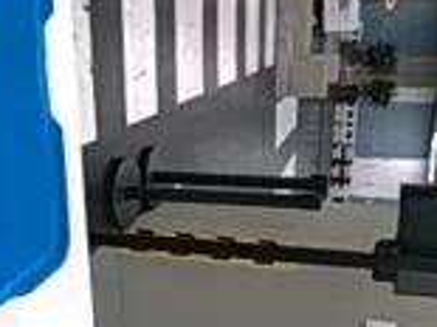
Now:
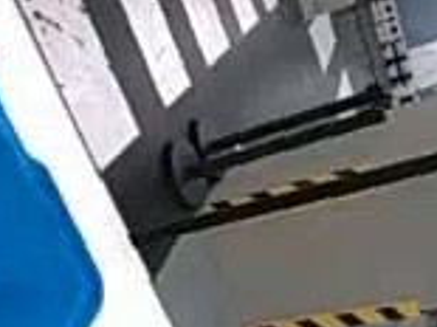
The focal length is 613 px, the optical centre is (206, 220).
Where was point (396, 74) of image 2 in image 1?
[337, 175]
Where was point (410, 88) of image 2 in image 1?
[344, 192]
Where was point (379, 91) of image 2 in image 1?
[323, 182]
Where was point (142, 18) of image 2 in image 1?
[135, 36]
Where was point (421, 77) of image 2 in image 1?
[358, 185]
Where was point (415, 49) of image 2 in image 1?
[361, 159]
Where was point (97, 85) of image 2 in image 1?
[73, 80]
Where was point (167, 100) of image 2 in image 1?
[131, 119]
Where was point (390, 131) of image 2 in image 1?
[319, 219]
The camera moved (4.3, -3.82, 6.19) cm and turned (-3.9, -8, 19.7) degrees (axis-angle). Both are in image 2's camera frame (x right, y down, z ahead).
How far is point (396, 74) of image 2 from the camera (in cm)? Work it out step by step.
Same point in image 1: (337, 175)
Lens distortion: small
Without the rotation = (337, 175) rotated by (3.9, 8, -19.7) degrees = (398, 72)
Parallax in x = 398 - 396 = 2 px, too small to triangulate
Depth by eye ≈ 1040.6 cm
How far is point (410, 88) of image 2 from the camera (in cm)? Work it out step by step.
Same point in image 1: (344, 192)
Lens distortion: small
Without the rotation = (344, 192) rotated by (3.9, 8, -19.7) degrees = (411, 86)
Parallax in y = 86 - 88 = -2 px, too small to triangulate
Depth by eye ≈ 1045.2 cm
